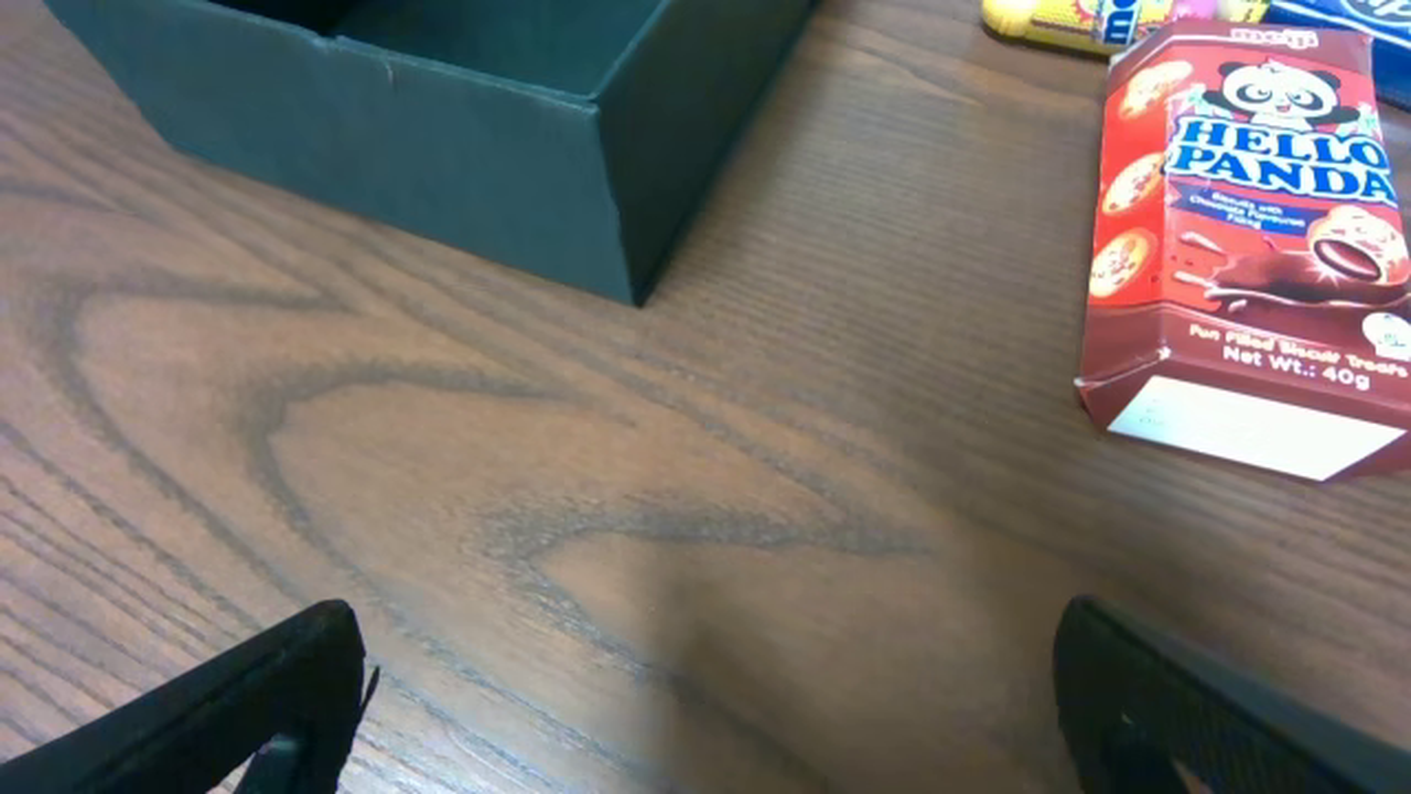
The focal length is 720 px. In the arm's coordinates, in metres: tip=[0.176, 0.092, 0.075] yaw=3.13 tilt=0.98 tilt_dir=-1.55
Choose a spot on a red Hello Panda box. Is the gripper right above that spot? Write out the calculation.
Red Hello Panda box: at (1246, 340)
Spot straight below the gripper: (716, 735)
Offset right in the image ≈ 0.129 m
Offset up in the image ≈ 0.083 m
Image right, in the arm's axes = (cos(yaw), sin(yaw)) = (cos(3.13), sin(3.13)) = (-1.000, 0.012)
Image up, in the arm's axes = (-sin(yaw), cos(yaw)) = (-0.012, -1.000)
Move = offset right × image right + offset up × image up = 0.129 × (-1.000, 0.012) + 0.083 × (-0.012, -1.000) = (-0.130, -0.081) m
Goal = tip + move = (0.176, 0.092) + (-0.130, -0.081) = (0.046, 0.011) m
Distance to move = √((-0.130)² + (-0.081)²) = 0.153 m
Lined up (within 0.02 m)? 0.153 ≥ 0.02, so no
